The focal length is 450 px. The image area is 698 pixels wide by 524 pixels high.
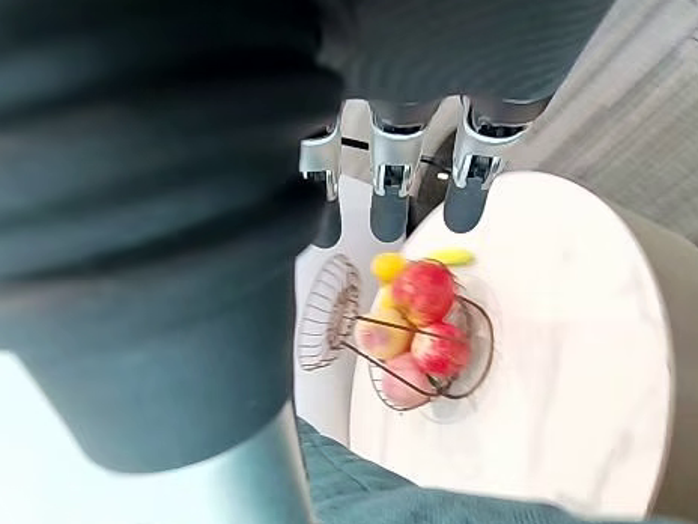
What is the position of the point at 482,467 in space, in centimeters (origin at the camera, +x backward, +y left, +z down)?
(-49.3, -14.7, 22.7)

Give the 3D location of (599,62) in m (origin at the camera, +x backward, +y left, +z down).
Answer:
(-0.850, -0.468, -0.372)

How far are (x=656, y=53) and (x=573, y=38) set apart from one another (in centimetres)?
86.4

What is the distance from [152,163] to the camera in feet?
0.167

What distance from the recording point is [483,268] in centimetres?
56.9

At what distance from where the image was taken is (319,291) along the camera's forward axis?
3.476 ft

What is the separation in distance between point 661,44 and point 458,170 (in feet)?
2.674

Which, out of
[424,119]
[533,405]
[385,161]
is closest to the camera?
[424,119]

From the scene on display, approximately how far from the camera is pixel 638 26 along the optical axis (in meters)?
0.789

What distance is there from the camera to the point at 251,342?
0.065 metres

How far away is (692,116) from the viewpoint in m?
0.665

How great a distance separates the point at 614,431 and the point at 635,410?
2.7 cm

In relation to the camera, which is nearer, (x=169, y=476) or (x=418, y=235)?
(x=169, y=476)

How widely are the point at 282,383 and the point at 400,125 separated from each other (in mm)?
95

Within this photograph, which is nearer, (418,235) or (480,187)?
(480,187)

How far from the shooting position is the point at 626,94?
0.779 m

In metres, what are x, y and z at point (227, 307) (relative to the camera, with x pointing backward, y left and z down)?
(-0.060, 0.016, 0.006)

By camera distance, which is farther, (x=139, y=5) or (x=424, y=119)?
(x=424, y=119)

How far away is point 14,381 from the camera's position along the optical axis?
712 millimetres

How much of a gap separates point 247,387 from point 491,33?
0.068 m

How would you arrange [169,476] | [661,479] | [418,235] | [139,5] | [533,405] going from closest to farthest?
1. [139,5]
2. [169,476]
3. [661,479]
4. [533,405]
5. [418,235]

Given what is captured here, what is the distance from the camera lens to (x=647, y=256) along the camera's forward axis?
40.5cm

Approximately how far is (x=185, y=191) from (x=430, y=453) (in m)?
0.596
